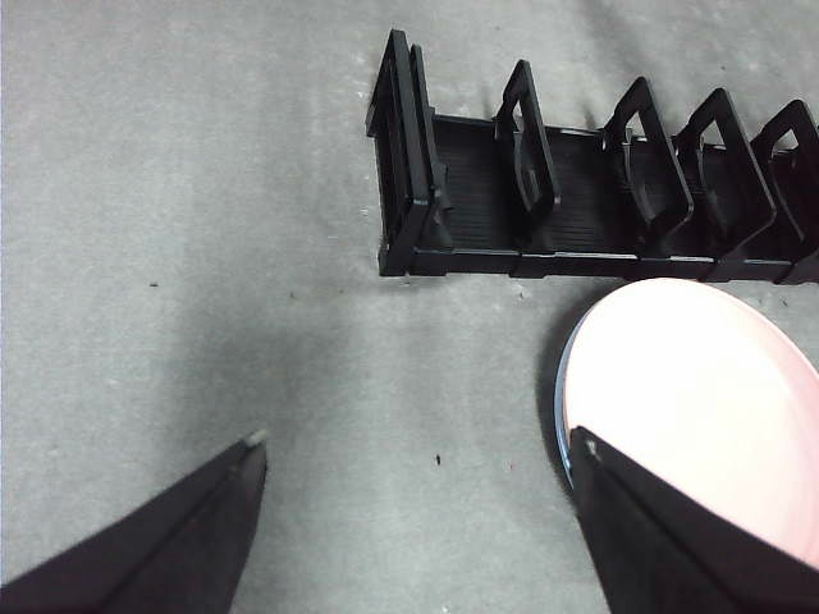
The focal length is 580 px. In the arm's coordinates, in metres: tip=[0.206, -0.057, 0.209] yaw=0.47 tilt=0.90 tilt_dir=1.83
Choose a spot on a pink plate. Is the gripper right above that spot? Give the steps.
Pink plate: pixel (699, 397)
Spot straight below the gripper: (324, 553)
Offset right in the image ≈ 0.230 m
Offset up in the image ≈ 0.096 m
Image right, in the arm's axes = (cos(yaw), sin(yaw)) = (cos(0.47), sin(0.47)) = (0.892, 0.453)
Image up, in the arm's axes = (-sin(yaw), cos(yaw)) = (-0.453, 0.892)
Move = offset right * image right + offset up * image up = 0.230 * (0.892, 0.453) + 0.096 * (-0.453, 0.892) = (0.162, 0.190) m
Goal = tip + move = (0.206, -0.057) + (0.162, 0.190) = (0.368, 0.133) m
Length of the move = sqrt(0.162^2 + 0.190^2) = 0.250 m
Lined up (within 0.02 m)? 0.250 >= 0.02, so no
